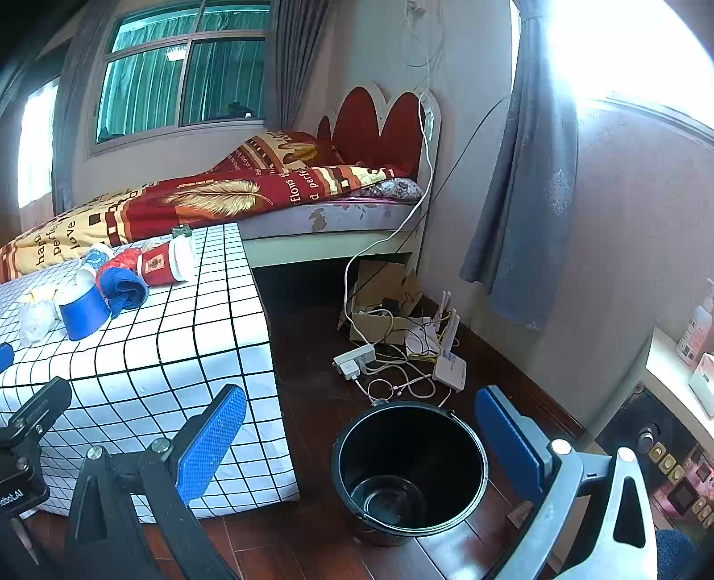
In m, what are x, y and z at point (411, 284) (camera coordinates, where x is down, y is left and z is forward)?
(-0.089, -0.201, 1.052)

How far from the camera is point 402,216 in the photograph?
39.20 inches

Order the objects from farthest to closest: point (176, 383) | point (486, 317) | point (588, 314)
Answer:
point (486, 317)
point (588, 314)
point (176, 383)

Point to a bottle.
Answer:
(696, 330)

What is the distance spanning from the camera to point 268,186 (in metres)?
0.743

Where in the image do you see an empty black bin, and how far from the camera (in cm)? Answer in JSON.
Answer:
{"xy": [408, 469], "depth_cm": 50.6}

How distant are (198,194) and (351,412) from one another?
2.511ft

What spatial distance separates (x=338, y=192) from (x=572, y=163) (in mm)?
698

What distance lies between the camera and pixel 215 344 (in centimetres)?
26.2

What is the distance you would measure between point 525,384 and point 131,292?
1.013 m

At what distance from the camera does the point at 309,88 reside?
66.33 inches

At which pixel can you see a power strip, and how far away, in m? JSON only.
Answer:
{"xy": [355, 359], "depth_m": 0.824}

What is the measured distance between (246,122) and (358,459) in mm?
2339

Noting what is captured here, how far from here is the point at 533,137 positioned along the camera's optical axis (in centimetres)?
46.3

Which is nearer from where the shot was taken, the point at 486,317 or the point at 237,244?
the point at 237,244

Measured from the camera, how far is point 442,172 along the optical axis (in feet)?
3.103

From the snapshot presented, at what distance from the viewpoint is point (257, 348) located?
0.287 metres

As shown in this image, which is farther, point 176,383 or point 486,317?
point 486,317

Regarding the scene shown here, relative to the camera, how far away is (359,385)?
0.787m

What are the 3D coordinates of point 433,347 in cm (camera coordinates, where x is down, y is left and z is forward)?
(14.2, -26.0, 93.5)

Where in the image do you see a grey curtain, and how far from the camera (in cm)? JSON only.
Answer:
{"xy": [527, 192], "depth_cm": 51.3}
